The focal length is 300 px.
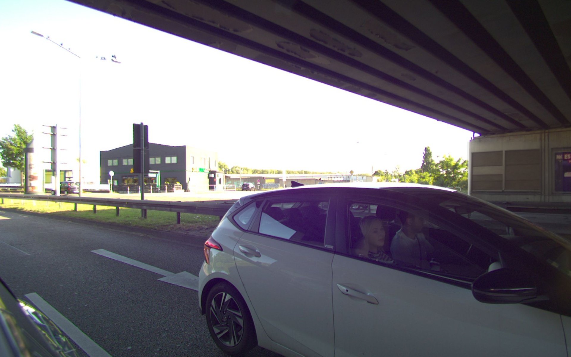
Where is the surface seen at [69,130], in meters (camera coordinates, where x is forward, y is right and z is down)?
(21.86, -15.61, -3.40)

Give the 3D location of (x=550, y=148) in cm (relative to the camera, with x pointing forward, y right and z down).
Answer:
(1835, 1665, -174)

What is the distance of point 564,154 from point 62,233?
2610 centimetres

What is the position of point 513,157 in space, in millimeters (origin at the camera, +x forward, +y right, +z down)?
(20023, 15684, -1303)

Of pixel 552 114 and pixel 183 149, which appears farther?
pixel 183 149

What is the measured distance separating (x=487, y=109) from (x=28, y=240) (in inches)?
763

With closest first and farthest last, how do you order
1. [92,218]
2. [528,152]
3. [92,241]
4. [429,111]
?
1. [92,241]
2. [92,218]
3. [429,111]
4. [528,152]

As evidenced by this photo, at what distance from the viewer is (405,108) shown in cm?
1465

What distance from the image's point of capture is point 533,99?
13.3m

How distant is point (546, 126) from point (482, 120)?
900cm

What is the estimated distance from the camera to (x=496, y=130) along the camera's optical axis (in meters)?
20.7

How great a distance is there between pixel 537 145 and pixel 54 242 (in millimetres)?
25579

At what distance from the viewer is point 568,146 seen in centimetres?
1791

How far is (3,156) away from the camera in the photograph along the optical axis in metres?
42.6

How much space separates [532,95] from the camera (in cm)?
1271

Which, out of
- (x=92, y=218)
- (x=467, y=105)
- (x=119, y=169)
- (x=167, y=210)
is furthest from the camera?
(x=119, y=169)

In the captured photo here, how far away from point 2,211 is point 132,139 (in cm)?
1232

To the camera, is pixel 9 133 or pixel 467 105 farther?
pixel 9 133

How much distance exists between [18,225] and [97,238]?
19.1 feet

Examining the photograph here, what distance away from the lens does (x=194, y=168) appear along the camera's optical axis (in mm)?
49612

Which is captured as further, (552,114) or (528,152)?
(528,152)

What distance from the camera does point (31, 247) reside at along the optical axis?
6.93 meters

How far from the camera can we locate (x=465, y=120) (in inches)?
757
